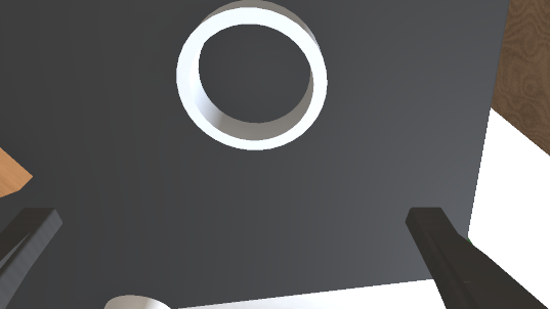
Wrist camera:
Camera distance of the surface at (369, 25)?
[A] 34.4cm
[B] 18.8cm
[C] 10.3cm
B
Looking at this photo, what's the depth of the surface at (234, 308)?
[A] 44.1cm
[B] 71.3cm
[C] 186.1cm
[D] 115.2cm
C
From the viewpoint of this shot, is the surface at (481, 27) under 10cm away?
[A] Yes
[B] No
B
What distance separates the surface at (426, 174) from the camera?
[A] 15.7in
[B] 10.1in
B
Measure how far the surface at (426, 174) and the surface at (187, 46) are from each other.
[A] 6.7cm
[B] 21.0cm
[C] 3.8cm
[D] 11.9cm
B
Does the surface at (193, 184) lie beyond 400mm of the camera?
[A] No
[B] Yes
A
